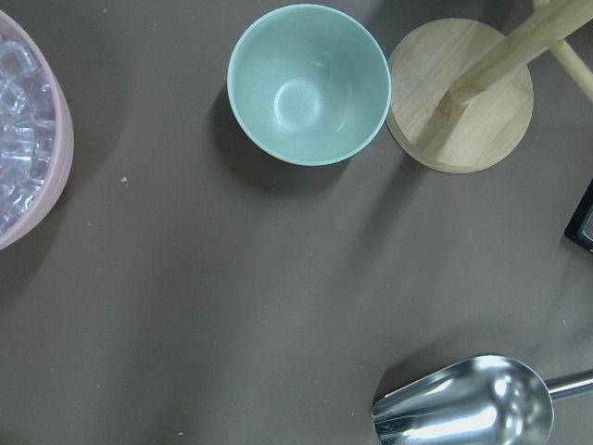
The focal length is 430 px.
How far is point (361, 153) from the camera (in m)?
0.405
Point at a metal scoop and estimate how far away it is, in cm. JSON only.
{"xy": [486, 399], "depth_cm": 37.8}
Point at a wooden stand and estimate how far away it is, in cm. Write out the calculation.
Pixel: (460, 113)
Endpoints: (482, 23), (508, 153)
Apparent size = √((508 - 482)² + (153 - 23)²) = 133 px
Physical size ≈ 12.9 cm
Distance from the camera = focal length × physical size / apparent size = 430 × 12.9 / 133 = 41.7 cm
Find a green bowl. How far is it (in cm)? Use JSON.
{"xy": [309, 82], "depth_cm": 39.3}
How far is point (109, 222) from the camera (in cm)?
37.8
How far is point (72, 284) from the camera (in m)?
0.372
